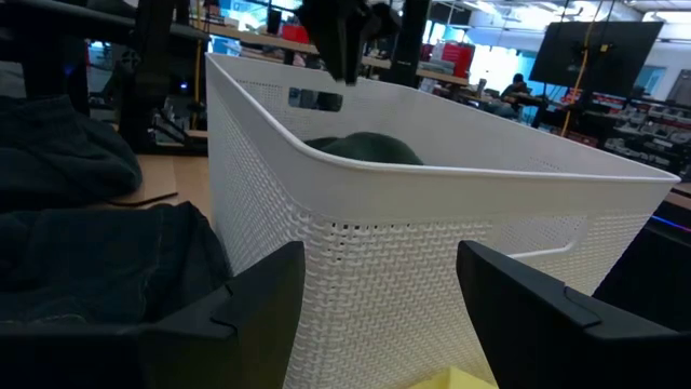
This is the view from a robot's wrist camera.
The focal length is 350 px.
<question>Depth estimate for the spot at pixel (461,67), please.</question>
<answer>101.2 in</answer>
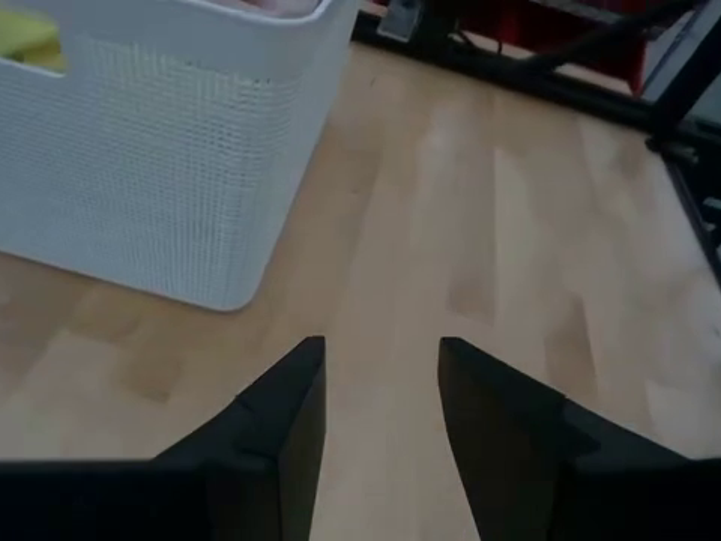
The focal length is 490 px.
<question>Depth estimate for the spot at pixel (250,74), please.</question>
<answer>7.8 in</answer>
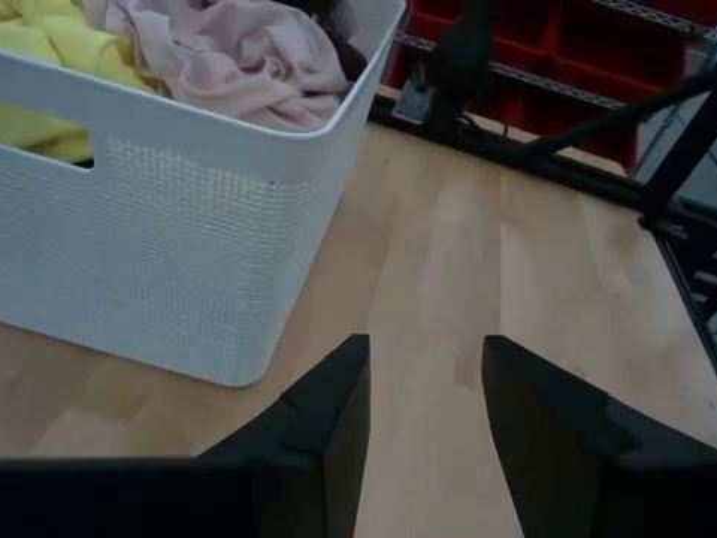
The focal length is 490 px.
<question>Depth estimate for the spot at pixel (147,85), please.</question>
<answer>10.1 in</answer>
